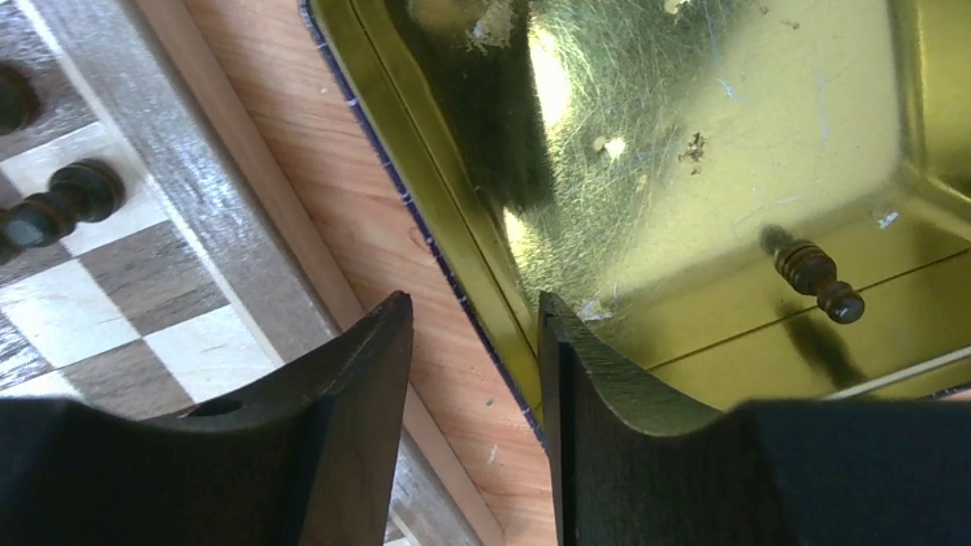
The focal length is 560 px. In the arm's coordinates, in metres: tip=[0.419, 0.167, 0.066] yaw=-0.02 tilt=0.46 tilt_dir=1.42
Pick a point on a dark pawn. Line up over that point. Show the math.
Dark pawn: pixel (82, 198)
Where the gripper would land: (474, 303)
Gap right in the picture ≈ -0.096 m
Gap up in the picture ≈ 0.030 m
Picture right, in the arm's axes = (cos(yaw), sin(yaw)) = (cos(-0.02), sin(-0.02)) = (1.000, -0.020)
Picture up, in the arm's axes = (-sin(yaw), cos(yaw)) = (0.020, 1.000)
Move = gap right · picture right + gap up · picture up = -0.096 · (1.000, -0.020) + 0.030 · (0.020, 1.000) = (-0.095, 0.032) m
New position = tip + move = (0.419, 0.167) + (-0.095, 0.032) = (0.324, 0.199) m
Distance to move = √((-0.095)² + 0.032²) = 0.100 m
Lined up already (within 0.02 m)? 0.100 ≥ 0.02, so no
